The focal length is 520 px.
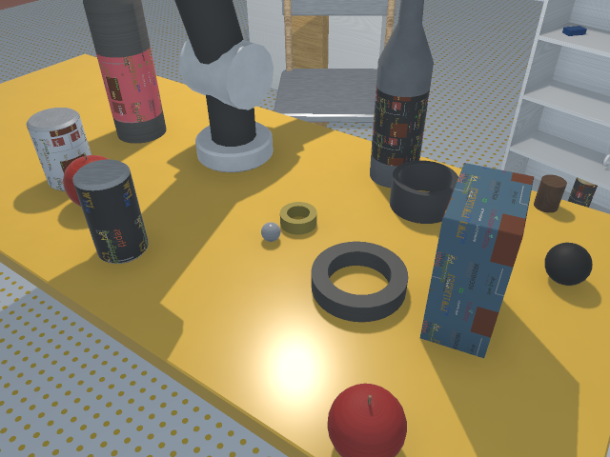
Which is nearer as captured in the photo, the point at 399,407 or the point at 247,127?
the point at 399,407

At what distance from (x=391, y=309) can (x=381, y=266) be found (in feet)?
0.230

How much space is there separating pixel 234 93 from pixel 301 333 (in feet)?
1.241

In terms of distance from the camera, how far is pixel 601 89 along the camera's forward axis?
1.883 metres

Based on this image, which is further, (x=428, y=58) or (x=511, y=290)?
(x=428, y=58)

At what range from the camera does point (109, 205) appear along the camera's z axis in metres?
0.615

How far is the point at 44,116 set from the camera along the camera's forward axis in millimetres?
769

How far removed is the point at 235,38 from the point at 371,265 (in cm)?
37.7

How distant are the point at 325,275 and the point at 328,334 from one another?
74mm

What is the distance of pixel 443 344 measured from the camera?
0.562 metres

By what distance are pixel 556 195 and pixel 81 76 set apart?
3.322ft

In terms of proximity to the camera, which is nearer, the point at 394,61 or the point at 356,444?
the point at 356,444

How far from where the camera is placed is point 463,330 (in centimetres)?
53.8

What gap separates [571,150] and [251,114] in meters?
1.610

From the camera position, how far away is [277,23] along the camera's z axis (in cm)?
278.1

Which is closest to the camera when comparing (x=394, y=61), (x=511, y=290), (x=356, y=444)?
(x=356, y=444)

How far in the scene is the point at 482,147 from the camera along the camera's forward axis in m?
2.481

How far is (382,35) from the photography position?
2490mm

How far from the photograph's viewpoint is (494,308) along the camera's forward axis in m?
0.505

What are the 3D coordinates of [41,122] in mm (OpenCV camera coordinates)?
(-382, -154, 755)

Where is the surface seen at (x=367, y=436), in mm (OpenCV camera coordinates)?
(51, 169, 423)

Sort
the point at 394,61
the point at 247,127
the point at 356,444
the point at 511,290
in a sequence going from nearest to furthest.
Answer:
the point at 356,444
the point at 511,290
the point at 394,61
the point at 247,127

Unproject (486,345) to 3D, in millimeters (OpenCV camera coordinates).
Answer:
(187, 120, 537)
